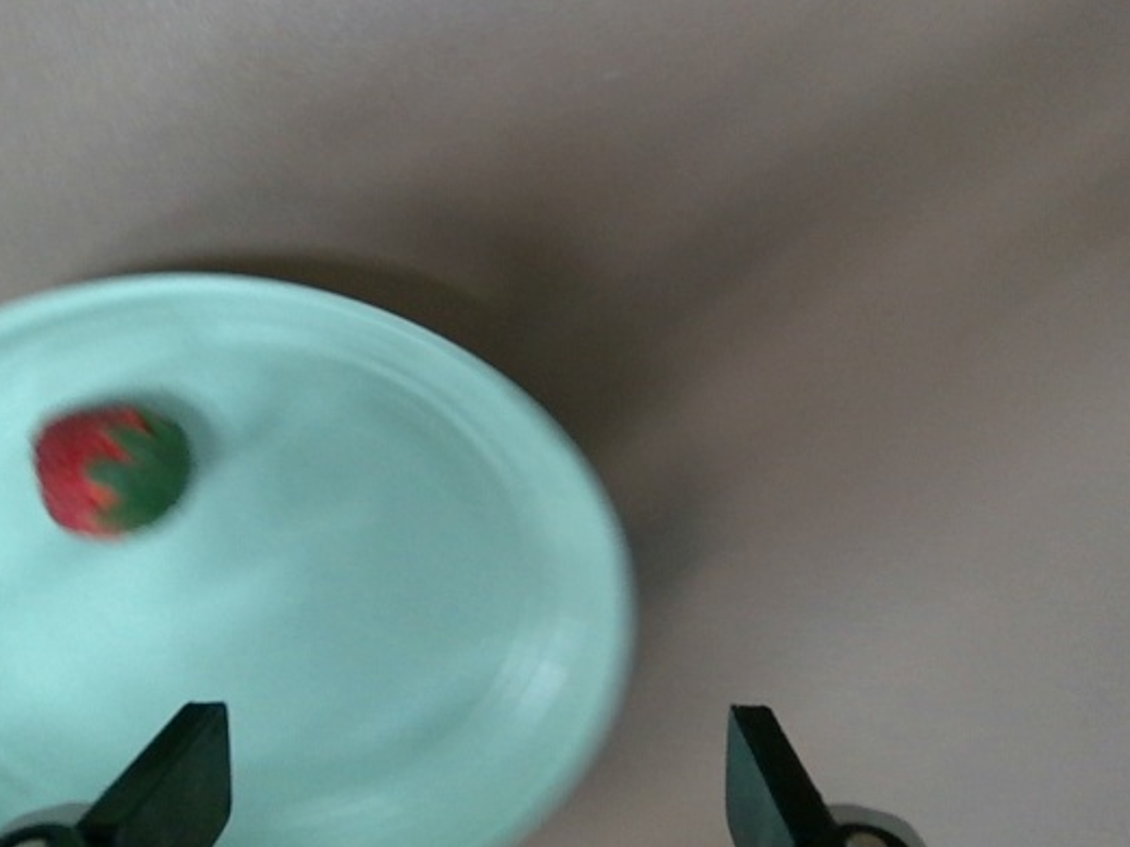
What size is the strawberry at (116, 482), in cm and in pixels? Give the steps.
Actual size ≈ 3.0 cm
Opposite edges: (101, 407), (126, 531)
Size in pixels = √((126 − 101)² + (531 − 407)²) = 126 px
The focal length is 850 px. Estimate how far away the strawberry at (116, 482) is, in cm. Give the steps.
Distance from the camera = focal length × actual size ÷ size in pixels = 850 × 3.0 ÷ 126 = 20.2 cm
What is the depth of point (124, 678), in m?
0.23
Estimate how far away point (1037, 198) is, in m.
0.23
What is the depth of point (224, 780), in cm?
14.9
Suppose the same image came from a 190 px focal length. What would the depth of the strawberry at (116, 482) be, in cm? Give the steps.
Distance from the camera = focal length × actual size ÷ size in pixels = 190 × 3.0 ÷ 126 = 4.5 cm
